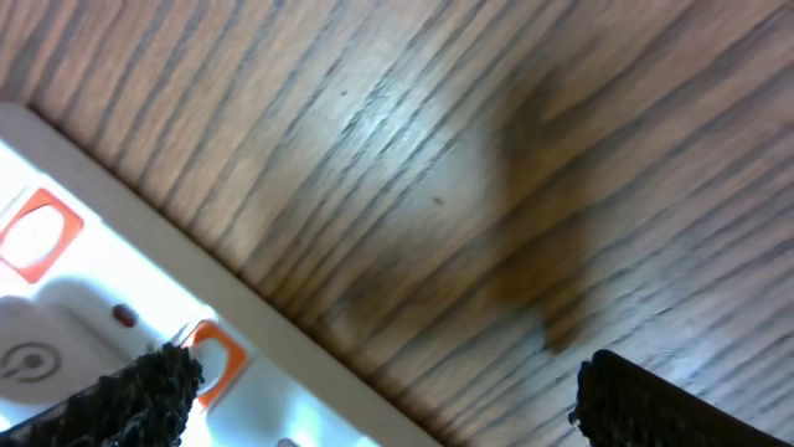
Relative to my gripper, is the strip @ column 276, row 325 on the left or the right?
Left
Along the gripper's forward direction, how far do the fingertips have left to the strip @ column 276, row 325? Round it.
2 centimeters
